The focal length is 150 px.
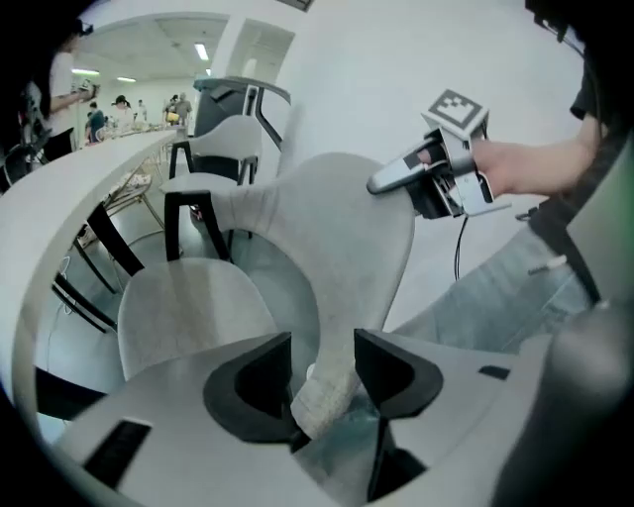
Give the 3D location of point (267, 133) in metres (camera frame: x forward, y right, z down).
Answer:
(0.897, -0.381, -0.908)

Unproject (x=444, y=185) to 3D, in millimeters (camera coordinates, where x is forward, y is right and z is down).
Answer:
(161, 174, -97)

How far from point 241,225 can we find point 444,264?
66.0cm

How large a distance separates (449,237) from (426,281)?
183 mm

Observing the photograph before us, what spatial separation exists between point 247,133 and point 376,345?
3.580 feet

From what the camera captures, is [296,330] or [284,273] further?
[284,273]

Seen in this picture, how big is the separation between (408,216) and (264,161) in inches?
48.72

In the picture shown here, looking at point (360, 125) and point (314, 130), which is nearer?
point (360, 125)

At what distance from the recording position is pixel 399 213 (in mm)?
179

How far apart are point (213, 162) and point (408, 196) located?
3.820 feet

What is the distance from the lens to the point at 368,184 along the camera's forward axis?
19.0 cm

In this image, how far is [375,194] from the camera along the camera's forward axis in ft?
0.624

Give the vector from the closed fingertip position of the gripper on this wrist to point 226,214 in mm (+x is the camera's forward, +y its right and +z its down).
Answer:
(225, -242, -156)

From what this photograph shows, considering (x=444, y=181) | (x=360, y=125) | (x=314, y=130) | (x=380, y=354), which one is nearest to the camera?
(x=380, y=354)

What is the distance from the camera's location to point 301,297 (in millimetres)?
918

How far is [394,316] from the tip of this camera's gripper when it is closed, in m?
0.633

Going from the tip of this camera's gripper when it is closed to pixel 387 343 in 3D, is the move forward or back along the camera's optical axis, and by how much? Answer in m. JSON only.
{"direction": "back", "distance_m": 0.035}

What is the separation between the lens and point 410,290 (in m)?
0.540

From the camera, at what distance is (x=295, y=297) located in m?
0.904

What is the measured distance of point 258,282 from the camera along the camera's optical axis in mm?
888

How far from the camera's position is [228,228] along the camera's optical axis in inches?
14.29

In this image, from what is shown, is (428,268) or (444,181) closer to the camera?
(444,181)

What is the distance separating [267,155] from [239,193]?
3.229ft

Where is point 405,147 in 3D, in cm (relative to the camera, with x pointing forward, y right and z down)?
(45.4, 33.3, -41.7)

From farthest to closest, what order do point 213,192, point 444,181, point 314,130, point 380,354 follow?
1. point 314,130
2. point 213,192
3. point 444,181
4. point 380,354

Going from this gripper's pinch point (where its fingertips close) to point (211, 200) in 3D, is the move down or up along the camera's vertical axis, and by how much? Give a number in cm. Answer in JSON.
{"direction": "up", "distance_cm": 18.4}

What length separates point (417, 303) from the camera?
51.7 centimetres
